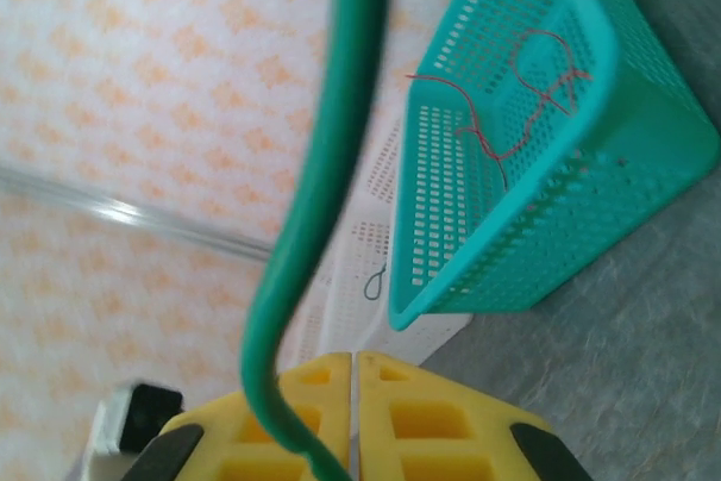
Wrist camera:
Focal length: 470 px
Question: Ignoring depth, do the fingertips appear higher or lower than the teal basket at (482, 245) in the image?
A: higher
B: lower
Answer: B

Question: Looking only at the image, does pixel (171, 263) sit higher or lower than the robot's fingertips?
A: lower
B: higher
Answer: B

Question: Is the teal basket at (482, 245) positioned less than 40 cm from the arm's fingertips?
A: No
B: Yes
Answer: B

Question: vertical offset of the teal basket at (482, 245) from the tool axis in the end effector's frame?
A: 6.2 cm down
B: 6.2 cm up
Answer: A

